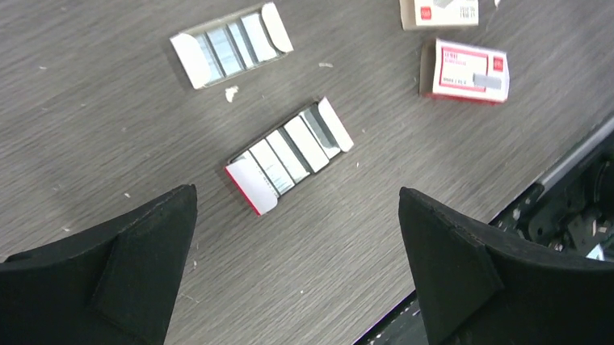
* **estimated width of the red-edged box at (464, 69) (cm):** 3.9
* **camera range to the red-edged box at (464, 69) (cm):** 24.9
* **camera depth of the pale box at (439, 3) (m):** 0.240
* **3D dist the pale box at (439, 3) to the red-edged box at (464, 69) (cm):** 4.9
